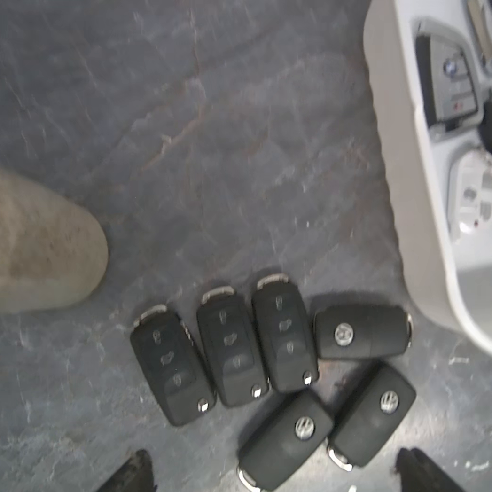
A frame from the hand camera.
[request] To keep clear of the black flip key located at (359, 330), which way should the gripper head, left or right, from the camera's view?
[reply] Left
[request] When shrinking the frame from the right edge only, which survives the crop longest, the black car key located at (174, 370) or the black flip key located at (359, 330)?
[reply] The black car key
